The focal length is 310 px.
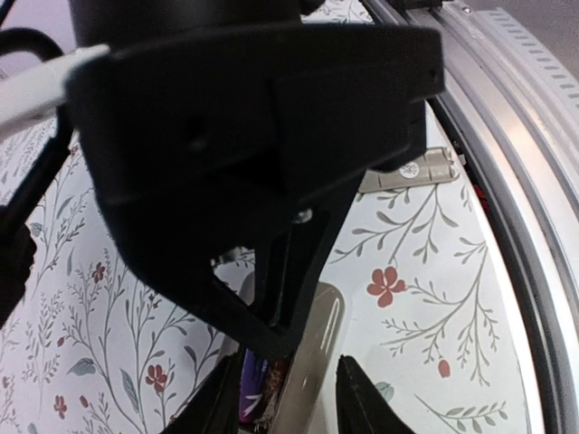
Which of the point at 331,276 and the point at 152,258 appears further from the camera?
the point at 331,276

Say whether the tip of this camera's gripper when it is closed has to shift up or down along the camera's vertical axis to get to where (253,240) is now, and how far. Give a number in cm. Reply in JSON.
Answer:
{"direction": "up", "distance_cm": 4.6}

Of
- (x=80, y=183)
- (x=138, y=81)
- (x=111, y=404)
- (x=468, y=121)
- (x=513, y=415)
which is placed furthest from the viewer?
(x=80, y=183)

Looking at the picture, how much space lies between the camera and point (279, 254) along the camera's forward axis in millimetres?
103

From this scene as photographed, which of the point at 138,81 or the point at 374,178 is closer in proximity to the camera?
the point at 138,81

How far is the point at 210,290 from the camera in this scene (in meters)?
0.069

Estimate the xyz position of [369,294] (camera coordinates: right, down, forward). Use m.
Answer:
(0.039, 0.039, 0.140)

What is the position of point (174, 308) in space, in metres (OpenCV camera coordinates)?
(-0.064, 0.054, 0.161)

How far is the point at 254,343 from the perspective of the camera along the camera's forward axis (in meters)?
0.095

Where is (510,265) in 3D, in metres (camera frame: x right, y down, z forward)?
(0.124, 0.029, 0.140)

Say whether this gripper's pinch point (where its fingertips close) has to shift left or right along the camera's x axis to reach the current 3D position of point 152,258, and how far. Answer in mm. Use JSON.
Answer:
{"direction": "left", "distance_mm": 25}

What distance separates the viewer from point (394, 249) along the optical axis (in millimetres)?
147

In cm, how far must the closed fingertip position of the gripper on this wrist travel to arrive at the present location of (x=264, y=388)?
2.7

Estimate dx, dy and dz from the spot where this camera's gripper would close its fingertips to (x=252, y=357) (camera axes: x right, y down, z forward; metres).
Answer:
(-0.014, 0.004, 0.016)

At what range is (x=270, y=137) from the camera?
3.2cm

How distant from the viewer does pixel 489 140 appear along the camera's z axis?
6.25 inches

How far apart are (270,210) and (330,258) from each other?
3.63 inches

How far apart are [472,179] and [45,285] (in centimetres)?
32.3

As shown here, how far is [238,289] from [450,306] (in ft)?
0.349

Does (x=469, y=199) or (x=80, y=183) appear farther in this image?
(x=80, y=183)

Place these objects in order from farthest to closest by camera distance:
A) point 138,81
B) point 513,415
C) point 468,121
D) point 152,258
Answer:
point 468,121 → point 513,415 → point 152,258 → point 138,81

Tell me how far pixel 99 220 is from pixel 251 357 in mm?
172

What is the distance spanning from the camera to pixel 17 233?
0.176 ft

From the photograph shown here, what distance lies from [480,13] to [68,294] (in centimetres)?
43.4

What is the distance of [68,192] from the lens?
0.239 meters

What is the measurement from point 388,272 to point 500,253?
7.1 centimetres

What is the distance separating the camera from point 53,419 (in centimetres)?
14.1
